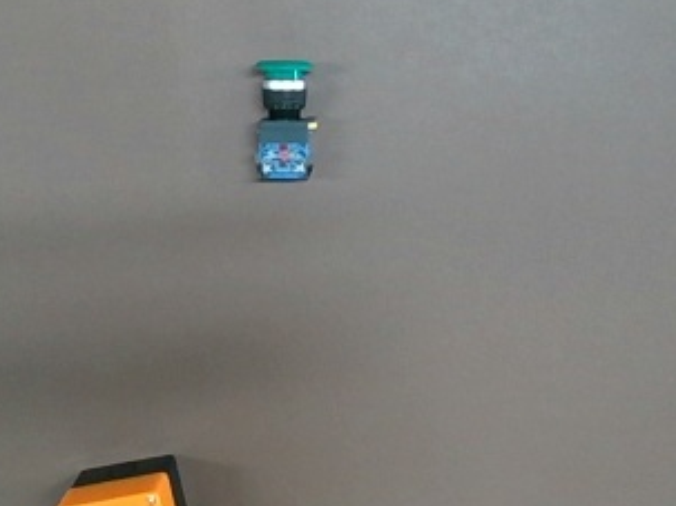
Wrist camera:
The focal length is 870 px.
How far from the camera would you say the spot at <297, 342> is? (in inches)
24.4

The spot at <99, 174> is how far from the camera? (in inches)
23.5

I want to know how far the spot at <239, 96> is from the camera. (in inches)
23.2

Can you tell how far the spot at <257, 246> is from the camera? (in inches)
23.9

